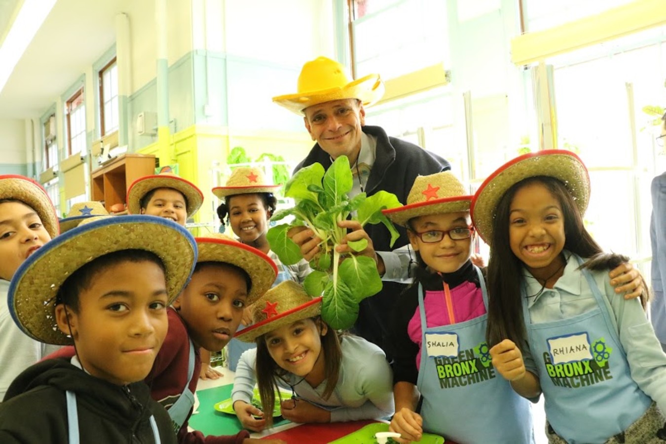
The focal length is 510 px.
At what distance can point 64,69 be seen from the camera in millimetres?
9445

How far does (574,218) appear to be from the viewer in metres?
1.43

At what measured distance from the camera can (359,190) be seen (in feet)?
6.90

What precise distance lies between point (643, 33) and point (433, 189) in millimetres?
3129

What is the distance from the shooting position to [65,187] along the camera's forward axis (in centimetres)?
1041

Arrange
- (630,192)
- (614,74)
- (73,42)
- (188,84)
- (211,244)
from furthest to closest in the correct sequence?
(73,42)
(188,84)
(614,74)
(630,192)
(211,244)

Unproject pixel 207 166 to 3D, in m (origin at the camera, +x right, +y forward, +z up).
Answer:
(-1.40, 5.71, 0.62)

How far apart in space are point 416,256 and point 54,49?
8845mm

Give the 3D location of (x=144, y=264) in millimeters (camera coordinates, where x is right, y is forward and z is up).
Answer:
(-375, 1018, -85)

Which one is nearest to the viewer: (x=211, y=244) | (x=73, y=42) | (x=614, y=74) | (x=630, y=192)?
(x=211, y=244)

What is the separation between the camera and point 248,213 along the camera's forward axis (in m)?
2.59

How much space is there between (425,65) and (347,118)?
139 inches

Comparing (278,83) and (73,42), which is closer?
(278,83)

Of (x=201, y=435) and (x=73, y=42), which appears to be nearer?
(x=201, y=435)

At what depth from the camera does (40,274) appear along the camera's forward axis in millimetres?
953

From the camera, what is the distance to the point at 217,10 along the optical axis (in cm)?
586

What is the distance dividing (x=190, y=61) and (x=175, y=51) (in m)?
0.46

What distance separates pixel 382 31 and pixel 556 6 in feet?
6.48

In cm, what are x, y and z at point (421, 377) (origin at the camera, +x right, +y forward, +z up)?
(25, 148, -45)

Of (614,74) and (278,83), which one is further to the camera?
(278,83)

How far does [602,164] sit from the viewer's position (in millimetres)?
3238

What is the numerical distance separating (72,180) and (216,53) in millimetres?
5645

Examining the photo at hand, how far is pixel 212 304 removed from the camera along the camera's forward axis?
1.42 metres
